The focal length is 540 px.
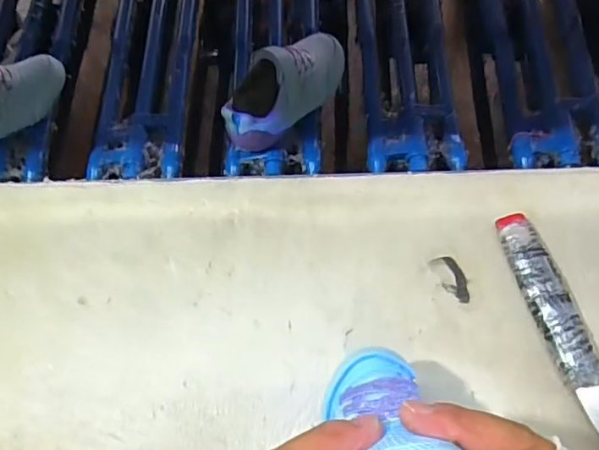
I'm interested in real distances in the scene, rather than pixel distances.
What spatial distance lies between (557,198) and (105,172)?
0.408 metres

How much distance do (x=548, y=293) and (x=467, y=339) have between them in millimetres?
64

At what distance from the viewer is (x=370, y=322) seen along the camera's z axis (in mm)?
388

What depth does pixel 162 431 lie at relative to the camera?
14.41 inches

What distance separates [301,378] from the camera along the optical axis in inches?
14.90

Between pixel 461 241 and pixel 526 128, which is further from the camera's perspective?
pixel 526 128

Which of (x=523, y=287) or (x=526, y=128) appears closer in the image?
(x=523, y=287)

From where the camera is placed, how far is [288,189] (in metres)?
0.438

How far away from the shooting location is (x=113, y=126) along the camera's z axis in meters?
0.561

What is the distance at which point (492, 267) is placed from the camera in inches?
15.55

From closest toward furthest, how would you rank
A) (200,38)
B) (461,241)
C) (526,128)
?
(461,241), (526,128), (200,38)

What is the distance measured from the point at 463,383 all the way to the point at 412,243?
0.353 feet

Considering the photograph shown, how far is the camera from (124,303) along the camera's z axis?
0.406 m

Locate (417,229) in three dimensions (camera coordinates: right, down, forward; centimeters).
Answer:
(9.1, 0.4, 41.7)

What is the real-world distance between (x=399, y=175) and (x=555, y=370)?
183mm

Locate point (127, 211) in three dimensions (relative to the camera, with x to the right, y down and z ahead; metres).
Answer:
(-0.139, -0.011, 0.435)

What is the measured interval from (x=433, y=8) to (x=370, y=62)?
99 mm

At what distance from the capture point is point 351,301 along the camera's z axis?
1.300 feet

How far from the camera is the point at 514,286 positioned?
0.387 meters

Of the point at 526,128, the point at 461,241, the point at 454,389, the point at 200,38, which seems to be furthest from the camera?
the point at 200,38

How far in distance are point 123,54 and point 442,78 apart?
13.78 inches

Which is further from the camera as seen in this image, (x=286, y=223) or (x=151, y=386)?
(x=286, y=223)

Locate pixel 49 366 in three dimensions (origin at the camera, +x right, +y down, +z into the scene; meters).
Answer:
(-0.182, 0.103, 0.391)
